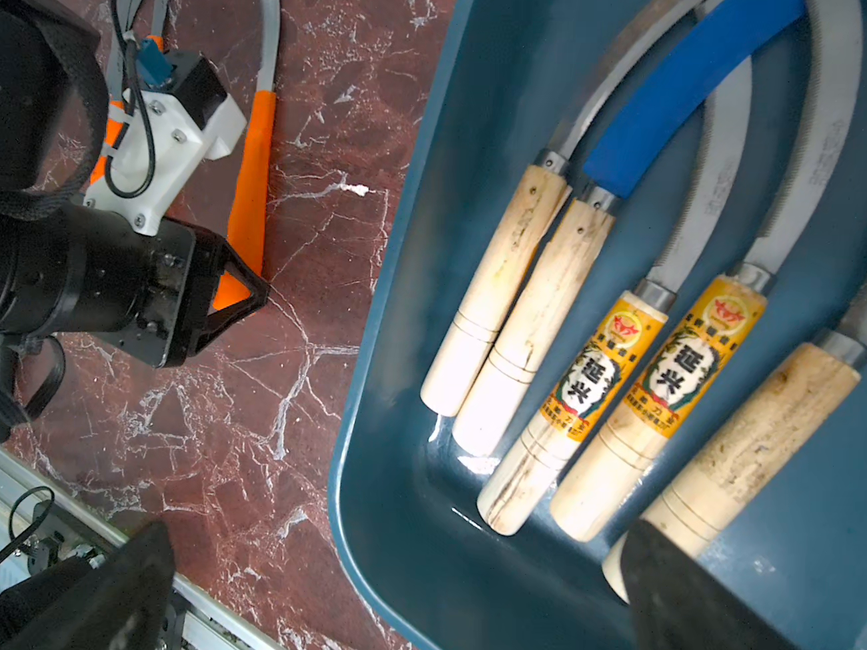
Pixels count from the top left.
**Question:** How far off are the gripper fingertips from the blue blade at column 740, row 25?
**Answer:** 23.0 cm

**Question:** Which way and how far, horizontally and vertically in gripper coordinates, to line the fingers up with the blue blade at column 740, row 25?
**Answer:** 14.4 cm right, 9.5 cm up

